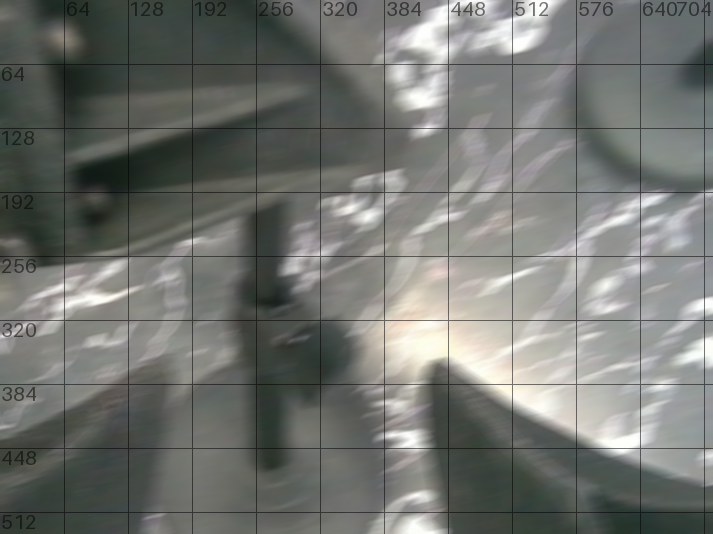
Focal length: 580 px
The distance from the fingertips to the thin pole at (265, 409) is 7.9 cm.
